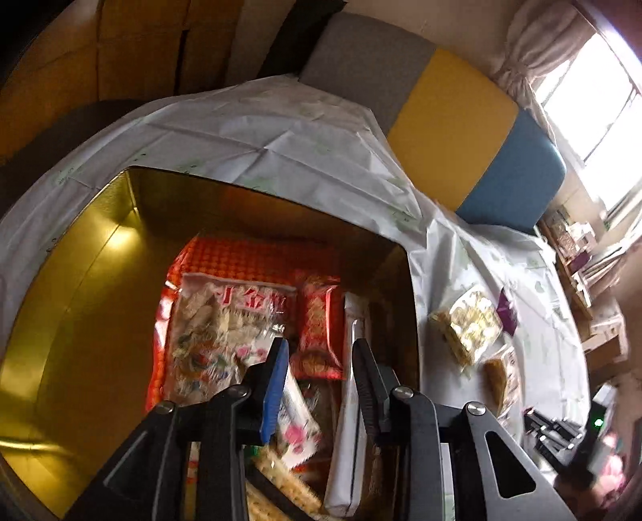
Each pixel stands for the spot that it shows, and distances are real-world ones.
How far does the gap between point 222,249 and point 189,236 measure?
0.040m

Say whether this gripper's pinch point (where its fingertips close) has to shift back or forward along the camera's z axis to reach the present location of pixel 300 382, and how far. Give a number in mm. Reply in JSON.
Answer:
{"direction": "forward", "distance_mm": 24}

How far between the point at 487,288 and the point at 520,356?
0.126 m

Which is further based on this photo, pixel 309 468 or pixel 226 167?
pixel 226 167

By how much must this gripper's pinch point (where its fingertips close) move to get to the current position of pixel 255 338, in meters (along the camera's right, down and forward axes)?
(-0.042, 0.005, 0.029)

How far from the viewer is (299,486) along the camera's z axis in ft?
0.333

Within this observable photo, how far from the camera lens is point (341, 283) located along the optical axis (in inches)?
8.40

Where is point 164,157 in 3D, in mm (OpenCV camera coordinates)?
(-201, -159, 246)

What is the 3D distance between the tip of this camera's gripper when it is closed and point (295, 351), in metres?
0.037

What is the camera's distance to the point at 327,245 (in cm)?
21.8

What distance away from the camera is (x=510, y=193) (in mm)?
700

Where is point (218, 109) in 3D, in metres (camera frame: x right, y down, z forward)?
(-0.185, -0.311, 0.346)

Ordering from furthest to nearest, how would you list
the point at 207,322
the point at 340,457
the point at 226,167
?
the point at 226,167 → the point at 207,322 → the point at 340,457

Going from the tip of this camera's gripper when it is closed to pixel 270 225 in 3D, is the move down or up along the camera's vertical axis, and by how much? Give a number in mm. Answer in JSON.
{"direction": "up", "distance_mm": 82}

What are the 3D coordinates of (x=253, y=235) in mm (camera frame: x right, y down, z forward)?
(-59, -39, 215)

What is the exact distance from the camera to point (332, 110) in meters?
0.493

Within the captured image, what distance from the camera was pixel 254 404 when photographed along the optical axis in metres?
0.072

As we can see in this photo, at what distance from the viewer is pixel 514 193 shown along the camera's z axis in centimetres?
69.5

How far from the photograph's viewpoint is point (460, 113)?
591 mm

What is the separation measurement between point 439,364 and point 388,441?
0.187m

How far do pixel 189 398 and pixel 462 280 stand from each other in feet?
1.083

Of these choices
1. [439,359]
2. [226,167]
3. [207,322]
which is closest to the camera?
[207,322]

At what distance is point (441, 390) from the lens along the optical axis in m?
0.201

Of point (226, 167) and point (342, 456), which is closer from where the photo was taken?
point (342, 456)

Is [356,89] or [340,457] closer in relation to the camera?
[340,457]

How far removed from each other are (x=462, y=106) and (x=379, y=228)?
72.6 centimetres

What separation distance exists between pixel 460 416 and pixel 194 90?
1237 millimetres
